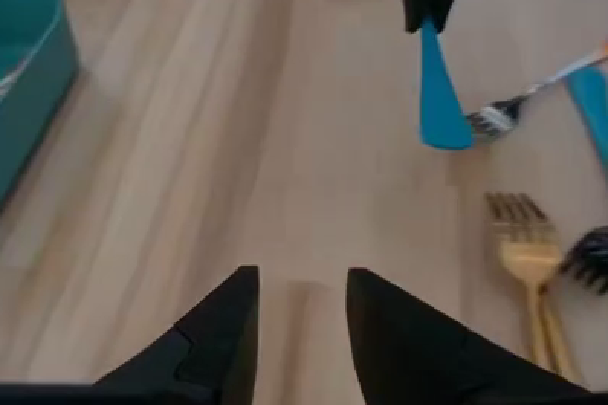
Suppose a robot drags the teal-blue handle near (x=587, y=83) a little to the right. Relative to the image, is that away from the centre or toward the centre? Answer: Away from the centre.
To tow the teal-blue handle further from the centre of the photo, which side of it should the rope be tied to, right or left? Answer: Right.
